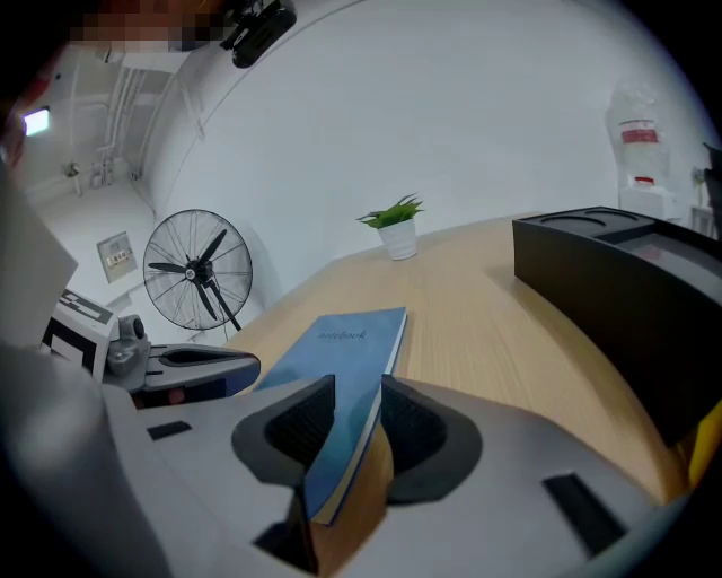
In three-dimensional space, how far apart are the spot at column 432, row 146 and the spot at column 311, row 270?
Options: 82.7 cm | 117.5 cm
82.7 cm
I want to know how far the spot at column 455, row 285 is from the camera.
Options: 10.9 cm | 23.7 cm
23.7 cm
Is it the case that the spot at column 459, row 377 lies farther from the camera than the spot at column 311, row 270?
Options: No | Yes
No
